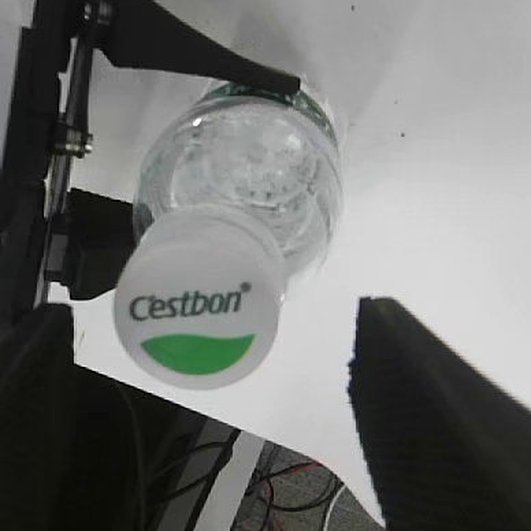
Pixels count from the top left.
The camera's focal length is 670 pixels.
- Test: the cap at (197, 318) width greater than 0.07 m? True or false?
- false
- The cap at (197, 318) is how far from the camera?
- I'd say 0.121 m.
